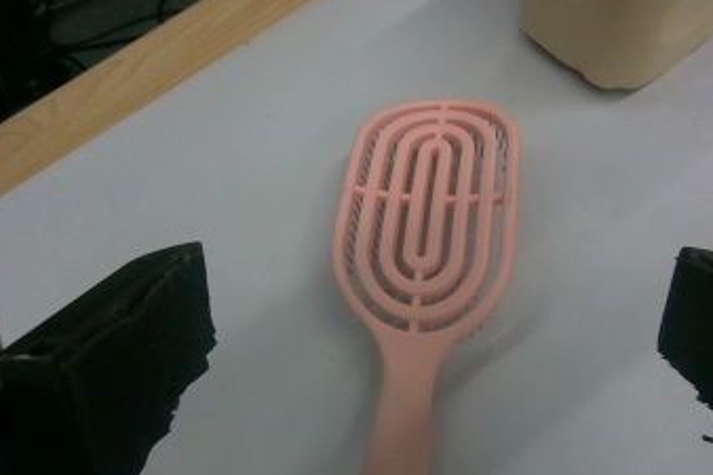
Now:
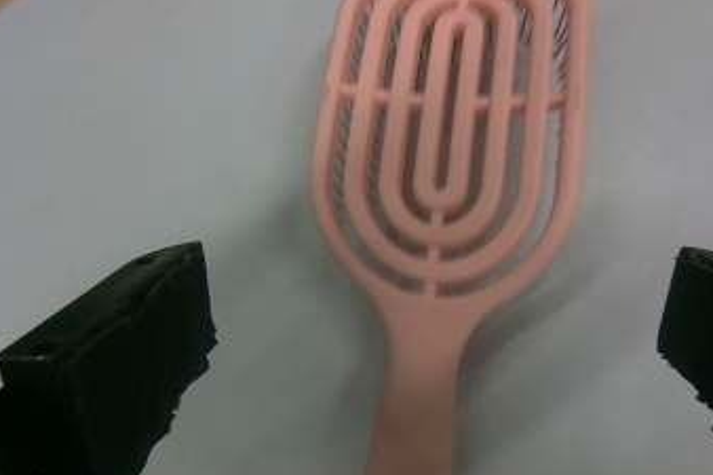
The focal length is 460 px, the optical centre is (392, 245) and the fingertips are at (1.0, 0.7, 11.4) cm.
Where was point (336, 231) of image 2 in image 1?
[348, 286]
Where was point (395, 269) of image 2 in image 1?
[389, 312]
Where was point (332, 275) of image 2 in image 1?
[342, 326]
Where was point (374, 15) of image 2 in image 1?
[379, 141]
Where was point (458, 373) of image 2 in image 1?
[433, 393]
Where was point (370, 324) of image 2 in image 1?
[369, 362]
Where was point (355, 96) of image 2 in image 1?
[364, 194]
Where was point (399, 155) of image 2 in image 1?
[393, 234]
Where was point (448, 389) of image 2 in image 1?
[426, 404]
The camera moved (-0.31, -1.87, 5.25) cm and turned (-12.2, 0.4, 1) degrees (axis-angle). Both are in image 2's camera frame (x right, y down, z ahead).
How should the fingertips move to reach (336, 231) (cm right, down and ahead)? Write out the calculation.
Same point in image 1: (348, 286)
Lens distortion: small
Without the rotation = (348, 286) rotated by (12.2, -0.4, -1) degrees = (344, 188)
Shift in y = 188 - 231 = -43 px
Pixels from centre = 188 - 245 = -57 px
Depth = (focal length * move down - pixels from centre * move ahead) / shift = (460 * (-1.87) - (-57) * 5.25) / (-43) = (-860.2 - (-299.25)) / (-43) = -560.95 / (-43) = 13.0 cm
Right of the camera = (x - centre x) * depth / focal length = (336 - 392) * 13.0 / 460 = -1.6 cm
Down from the camera = (y - centre y) * depth / focal length = (231 - 245) * 13.0 / 460 = -0.4 cm
Offset = (right, down, depth) - fingertips = (-1.6, -0.4, 13.0) - (1.0, 0.7, 11.4) = (-2.6, -1.1, 1.6) cm
Between the fingers? no
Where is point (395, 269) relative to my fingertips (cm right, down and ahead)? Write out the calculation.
Same point in image 1: (389, 312)
Lens distortion: small
Without the rotation = (389, 312) rotated by (12.2, -0.4, -1) degrees = (386, 214)
Shift in y = 214 - 269 = -55 px
Pixels from centre = 214 - 245 = -31 px
Depth = (focal length * move down - pixels from centre * move ahead) / shift = (460 * (-1.87) - (-31) * 5.25) / (-55) = (-860.2 - (-162.75)) / (-55) = -697.45 / (-55) = 12.7 cm
Right of the camera = (x - centre x) * depth / focal length = (395 - 392) * 12.7 / 460 = 0.1 cm
Down from the camera = (y - centre y) * depth / focal length = (269 - 245) * 12.7 / 460 = 0.7 cm
Offset = (right, down, depth) - fingertips = (0.1, 0.7, 12.7) - (1.0, 0.7, 11.4) = (-0.9, 0.0, 1.3) cm
Between the fingers? maybe
